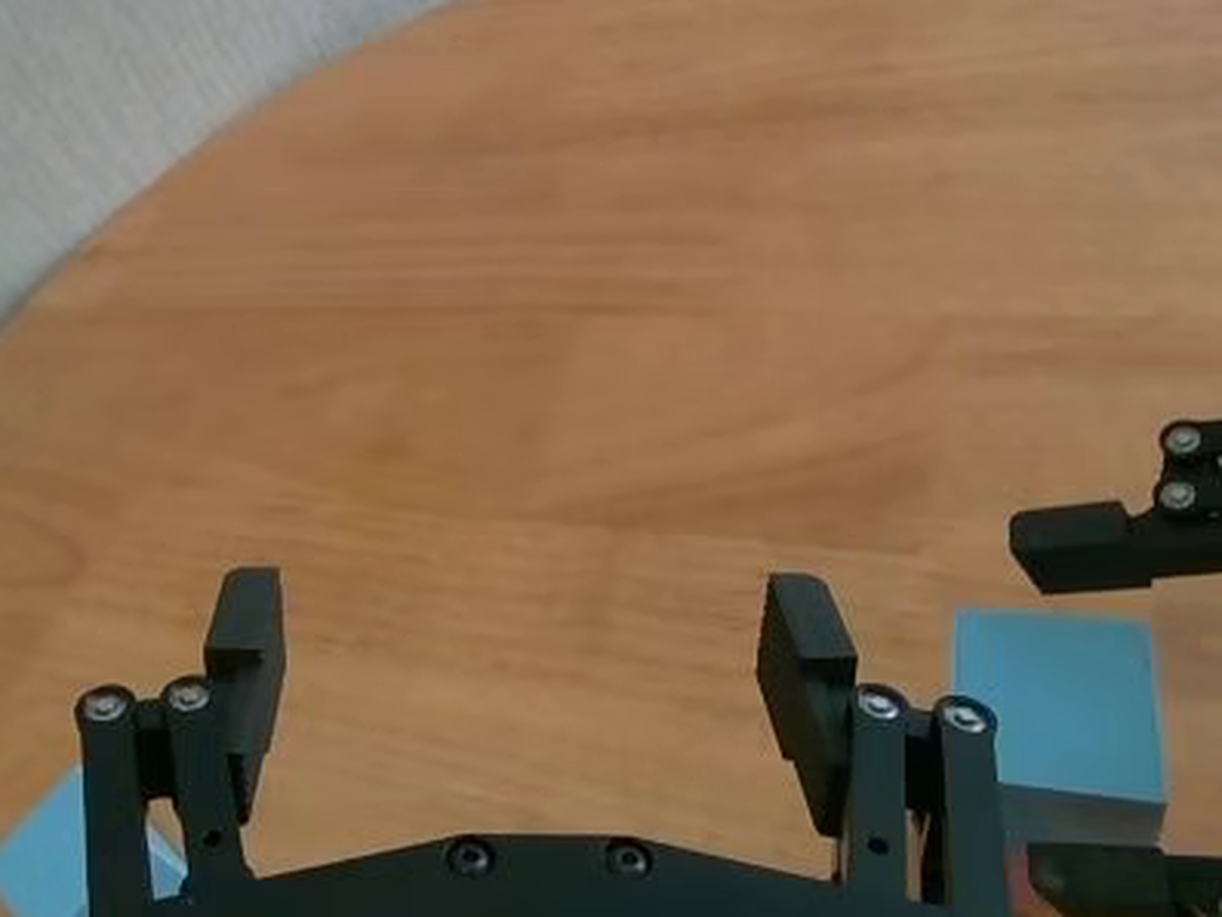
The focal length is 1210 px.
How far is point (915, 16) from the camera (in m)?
0.417
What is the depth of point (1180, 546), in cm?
19.1
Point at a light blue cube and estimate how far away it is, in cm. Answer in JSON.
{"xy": [1066, 687], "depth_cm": 19.1}
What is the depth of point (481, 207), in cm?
42.8
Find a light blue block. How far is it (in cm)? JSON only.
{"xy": [35, 872], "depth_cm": 26.8}
